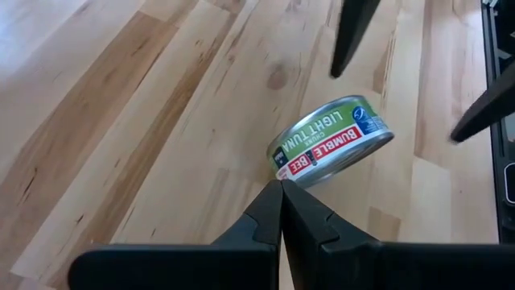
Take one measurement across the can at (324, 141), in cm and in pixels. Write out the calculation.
Real span ≈ 7.3 cm
Edges: (274, 172), (374, 112)
Span in pixels = √((374 − 274)² + (172 − 112)²) = 117 px
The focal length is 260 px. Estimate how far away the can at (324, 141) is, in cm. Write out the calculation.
Distance from the camera = focal length × real span ÷ span in pixels = 260 × 7.3 ÷ 117 = 16.2 cm
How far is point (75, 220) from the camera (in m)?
0.18
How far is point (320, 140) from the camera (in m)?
0.15
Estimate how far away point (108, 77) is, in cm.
22.0
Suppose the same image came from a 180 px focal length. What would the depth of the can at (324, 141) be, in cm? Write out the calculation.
Distance from the camera = focal length × real span ÷ span in pixels = 180 × 7.3 ÷ 117 = 11.2 cm
